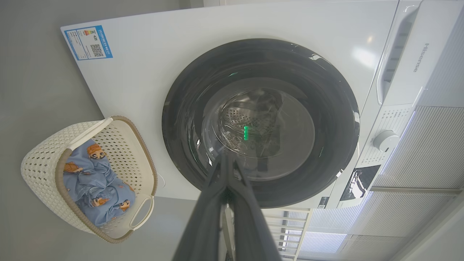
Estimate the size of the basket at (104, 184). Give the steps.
True size ≈ 30.4 cm
Opposite edges: (60, 130), (139, 227)
Size in pixels = √((139 − 60)² + (227 − 130)²) = 125 px
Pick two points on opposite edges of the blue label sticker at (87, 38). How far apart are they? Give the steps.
True size ≈ 6.6 cm
Opposite edges: (86, 27), (90, 59)
Size in pixels = √((90 − 86)² + (59 − 27)²) = 32 px
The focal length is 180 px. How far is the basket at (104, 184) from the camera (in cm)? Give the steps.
Depth = focal length × true size / size in pixels = 180 × 30.4 / 125 = 43.8 cm
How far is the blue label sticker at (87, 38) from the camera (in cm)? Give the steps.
Depth = focal length × true size / size in pixels = 180 × 6.6 / 32 = 37.1 cm
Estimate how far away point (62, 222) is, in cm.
39.6
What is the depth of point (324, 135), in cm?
42.4
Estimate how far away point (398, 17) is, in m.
0.285
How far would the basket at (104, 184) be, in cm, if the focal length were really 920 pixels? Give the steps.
Depth = focal length × true size / size in pixels = 920 × 30.4 / 125 = 223.7 cm
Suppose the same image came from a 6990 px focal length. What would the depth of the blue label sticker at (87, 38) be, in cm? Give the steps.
Depth = focal length × true size / size in pixels = 6990 × 6.6 / 32 = 1441.7 cm
